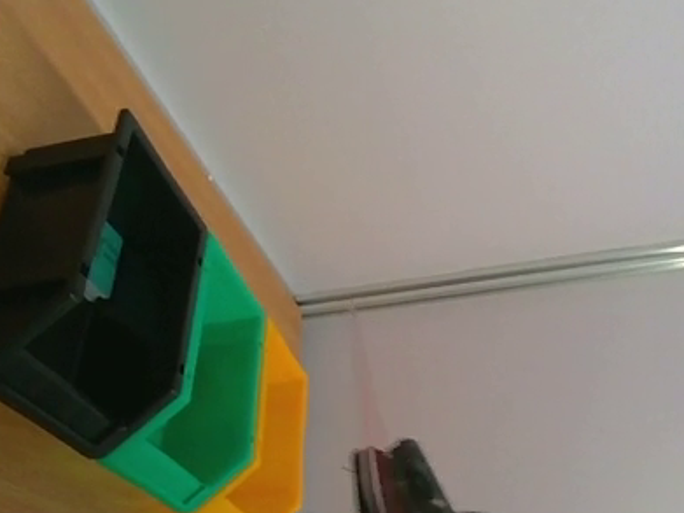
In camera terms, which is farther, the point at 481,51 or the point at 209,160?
the point at 209,160

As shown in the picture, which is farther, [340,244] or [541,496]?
[340,244]

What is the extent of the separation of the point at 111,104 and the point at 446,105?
0.32 metres

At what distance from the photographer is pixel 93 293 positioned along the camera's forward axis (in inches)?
19.32

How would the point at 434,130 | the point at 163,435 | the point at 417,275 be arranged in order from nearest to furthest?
the point at 163,435
the point at 434,130
the point at 417,275

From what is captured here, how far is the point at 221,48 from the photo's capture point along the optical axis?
63.7 cm

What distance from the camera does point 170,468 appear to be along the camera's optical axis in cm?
48.3

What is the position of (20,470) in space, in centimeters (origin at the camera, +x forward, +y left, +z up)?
(40.3, 18.8, -12.5)

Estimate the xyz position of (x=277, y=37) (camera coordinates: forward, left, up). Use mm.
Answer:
(627, 56, 193)

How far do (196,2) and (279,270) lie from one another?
429 millimetres

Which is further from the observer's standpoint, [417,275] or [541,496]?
[417,275]

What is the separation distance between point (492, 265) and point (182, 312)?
572 millimetres

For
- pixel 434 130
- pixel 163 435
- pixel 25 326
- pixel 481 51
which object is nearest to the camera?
pixel 25 326

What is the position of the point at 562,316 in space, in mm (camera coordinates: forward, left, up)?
(914, -302, -81)

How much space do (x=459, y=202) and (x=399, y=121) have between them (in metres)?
0.16

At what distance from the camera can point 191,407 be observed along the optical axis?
570 mm

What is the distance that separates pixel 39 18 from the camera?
50.8 cm

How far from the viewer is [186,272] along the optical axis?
0.50 metres

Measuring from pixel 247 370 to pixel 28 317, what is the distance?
0.25 m

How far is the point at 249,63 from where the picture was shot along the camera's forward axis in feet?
2.14

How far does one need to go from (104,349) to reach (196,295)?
7.2cm

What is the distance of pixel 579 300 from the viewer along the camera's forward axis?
918mm

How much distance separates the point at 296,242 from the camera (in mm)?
899
